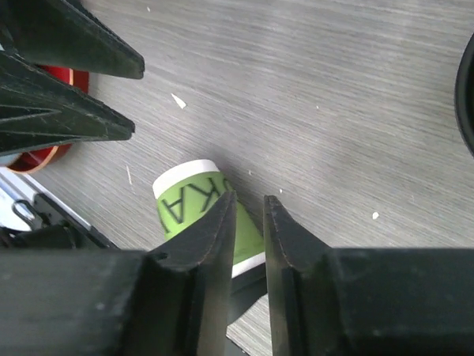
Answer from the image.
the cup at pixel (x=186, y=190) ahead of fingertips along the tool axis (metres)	0.06
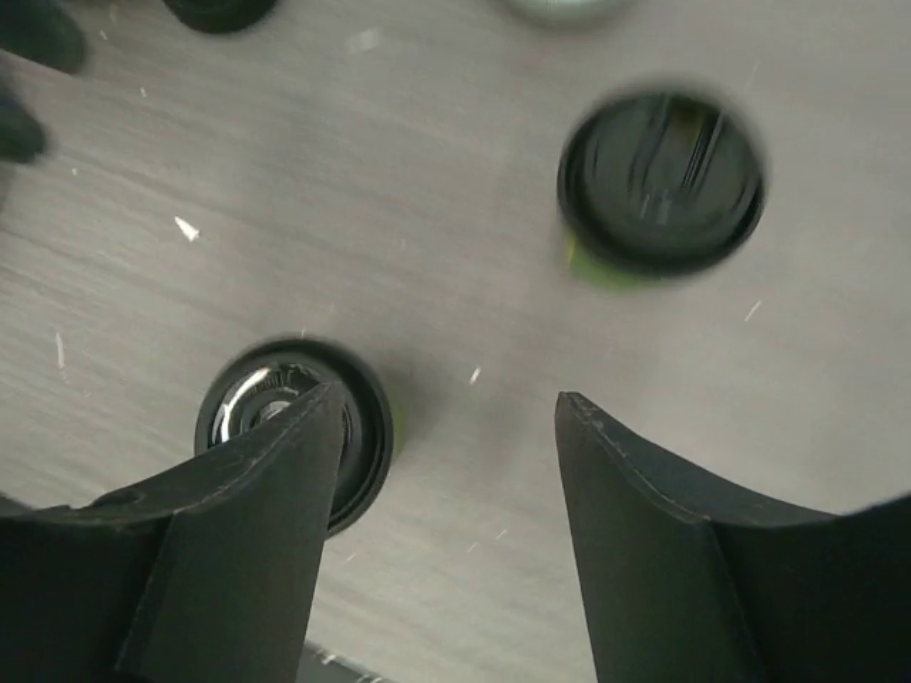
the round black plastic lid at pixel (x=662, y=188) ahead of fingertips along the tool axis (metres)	0.12
